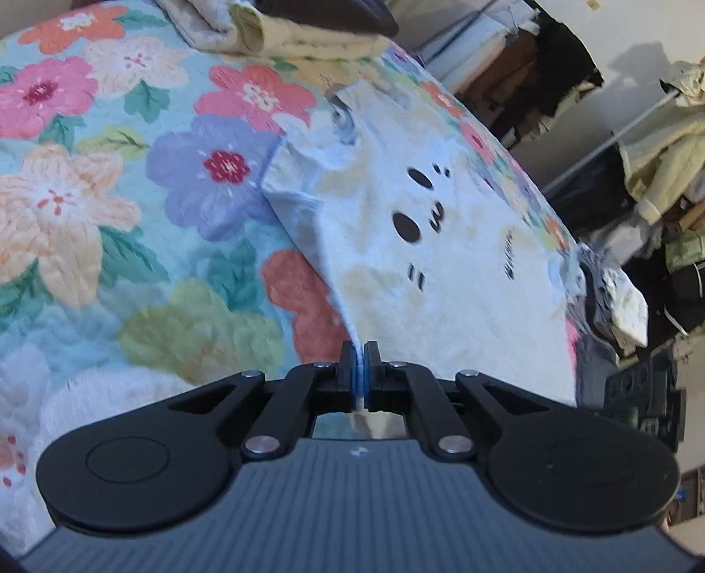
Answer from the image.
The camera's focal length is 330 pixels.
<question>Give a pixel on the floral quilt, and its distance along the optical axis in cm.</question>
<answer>131,184, 23.1 centimetres</answer>
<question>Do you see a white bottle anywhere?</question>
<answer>Nope</answer>
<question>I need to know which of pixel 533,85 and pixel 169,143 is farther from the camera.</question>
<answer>Pixel 533,85</answer>
